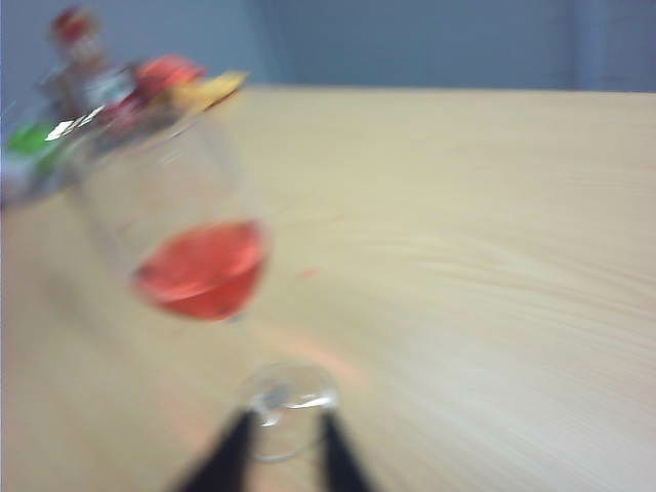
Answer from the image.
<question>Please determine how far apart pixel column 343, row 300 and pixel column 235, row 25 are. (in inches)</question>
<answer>Around 89.3 inches.</answer>
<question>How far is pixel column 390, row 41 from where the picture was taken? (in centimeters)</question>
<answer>Depth: 202.5 centimeters.</answer>
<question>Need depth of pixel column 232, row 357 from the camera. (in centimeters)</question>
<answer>It's 36.7 centimeters away.</answer>
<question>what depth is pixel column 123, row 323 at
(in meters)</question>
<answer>Approximately 0.438 meters.</answer>
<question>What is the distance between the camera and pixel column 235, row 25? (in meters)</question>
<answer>2.298 meters.</answer>
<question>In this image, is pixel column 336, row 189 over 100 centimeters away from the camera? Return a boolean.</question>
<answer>False</answer>
